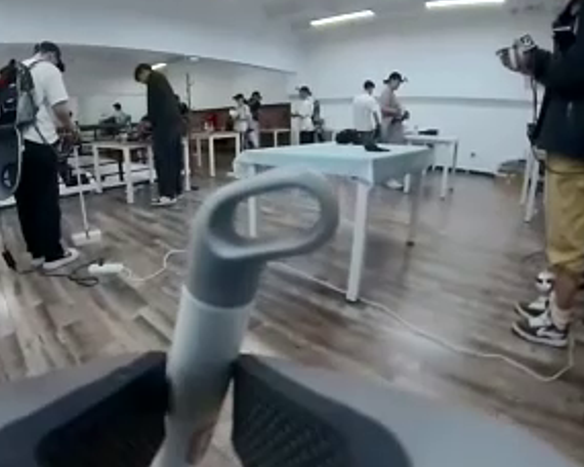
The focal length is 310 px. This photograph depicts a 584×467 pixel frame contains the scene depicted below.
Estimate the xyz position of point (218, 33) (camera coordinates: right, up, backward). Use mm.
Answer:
(-1174, 3629, -4813)

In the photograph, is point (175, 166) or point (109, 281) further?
point (175, 166)

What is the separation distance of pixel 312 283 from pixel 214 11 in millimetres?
5195

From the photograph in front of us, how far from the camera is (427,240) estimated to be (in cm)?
264.6

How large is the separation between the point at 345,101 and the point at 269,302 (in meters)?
5.946

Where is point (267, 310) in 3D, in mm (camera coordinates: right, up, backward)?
(-117, -396, -1590)

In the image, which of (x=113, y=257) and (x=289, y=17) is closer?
(x=113, y=257)

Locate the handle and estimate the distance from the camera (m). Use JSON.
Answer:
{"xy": [185, 375], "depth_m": 0.098}

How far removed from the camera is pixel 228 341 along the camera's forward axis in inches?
3.87

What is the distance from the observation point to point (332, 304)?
1694mm

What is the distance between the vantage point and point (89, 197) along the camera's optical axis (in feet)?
11.383

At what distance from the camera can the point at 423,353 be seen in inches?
53.13

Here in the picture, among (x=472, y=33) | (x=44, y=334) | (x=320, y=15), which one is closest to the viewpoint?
(x=44, y=334)

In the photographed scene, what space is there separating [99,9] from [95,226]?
313.7 cm

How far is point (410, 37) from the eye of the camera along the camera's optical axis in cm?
547.5

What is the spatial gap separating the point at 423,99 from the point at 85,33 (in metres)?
6.013

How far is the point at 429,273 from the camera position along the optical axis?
2075 millimetres

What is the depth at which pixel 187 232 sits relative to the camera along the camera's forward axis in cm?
255.5
